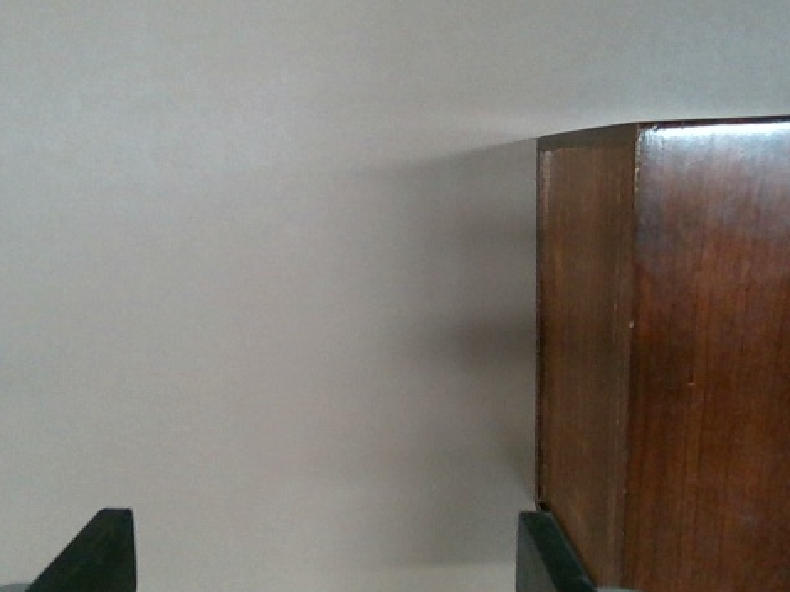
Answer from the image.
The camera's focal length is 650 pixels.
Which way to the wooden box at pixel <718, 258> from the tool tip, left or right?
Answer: right
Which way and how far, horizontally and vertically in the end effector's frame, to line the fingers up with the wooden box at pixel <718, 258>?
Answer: right 21.1 centimetres and up 6.8 centimetres
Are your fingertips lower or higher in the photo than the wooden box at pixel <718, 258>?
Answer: lower
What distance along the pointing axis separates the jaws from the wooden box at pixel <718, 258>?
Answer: 21.3 centimetres
